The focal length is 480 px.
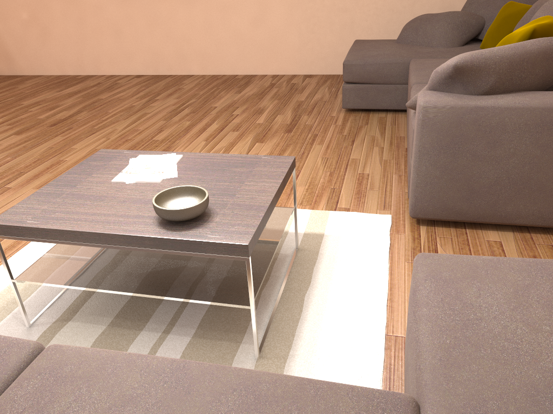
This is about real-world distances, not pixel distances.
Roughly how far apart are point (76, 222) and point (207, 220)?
1.74ft

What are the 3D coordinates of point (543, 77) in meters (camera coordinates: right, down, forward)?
(1.42, -0.69, 2.56)

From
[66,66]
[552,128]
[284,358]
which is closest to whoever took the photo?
[284,358]

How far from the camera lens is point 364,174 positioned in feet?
11.6

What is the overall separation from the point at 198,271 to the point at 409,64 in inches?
134

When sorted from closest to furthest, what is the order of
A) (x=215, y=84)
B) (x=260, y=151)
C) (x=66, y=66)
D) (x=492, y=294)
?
(x=492, y=294)
(x=260, y=151)
(x=215, y=84)
(x=66, y=66)

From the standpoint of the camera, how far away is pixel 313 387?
1.13 m

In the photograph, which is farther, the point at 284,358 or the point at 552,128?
the point at 552,128

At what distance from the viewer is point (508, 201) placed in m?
2.62

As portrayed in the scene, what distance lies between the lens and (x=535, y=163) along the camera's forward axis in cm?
249

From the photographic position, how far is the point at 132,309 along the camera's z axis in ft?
7.47

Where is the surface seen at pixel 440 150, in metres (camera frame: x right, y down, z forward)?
(0.88, -0.31, 2.57)

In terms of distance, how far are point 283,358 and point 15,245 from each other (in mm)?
1907

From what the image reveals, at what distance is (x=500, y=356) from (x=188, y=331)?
53.5 inches

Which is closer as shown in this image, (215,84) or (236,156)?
(236,156)

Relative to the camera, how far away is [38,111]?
5672 millimetres

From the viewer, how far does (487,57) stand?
2.40m

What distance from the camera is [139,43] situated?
7.05 metres

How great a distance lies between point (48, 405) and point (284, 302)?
1287mm

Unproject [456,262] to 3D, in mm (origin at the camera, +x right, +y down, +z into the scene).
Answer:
(589, 181, 1567)

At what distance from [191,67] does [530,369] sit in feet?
21.8

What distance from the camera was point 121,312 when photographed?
2263 mm

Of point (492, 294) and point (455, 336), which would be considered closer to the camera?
point (455, 336)
